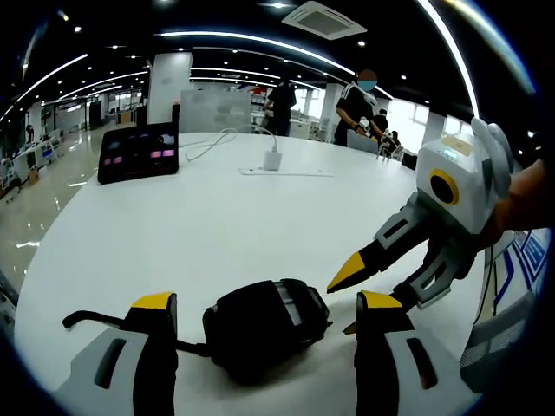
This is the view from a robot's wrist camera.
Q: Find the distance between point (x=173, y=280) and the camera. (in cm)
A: I'd estimate 17.4 centimeters.
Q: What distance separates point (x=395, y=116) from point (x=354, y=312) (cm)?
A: About 638.3 centimeters.
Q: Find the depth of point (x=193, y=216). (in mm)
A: The camera is 279 millimeters from point (x=193, y=216).
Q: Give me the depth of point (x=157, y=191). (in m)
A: 0.323 meters.
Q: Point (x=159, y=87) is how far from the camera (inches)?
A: 121.5 inches, roughly.
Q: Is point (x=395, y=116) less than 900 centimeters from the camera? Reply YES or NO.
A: YES
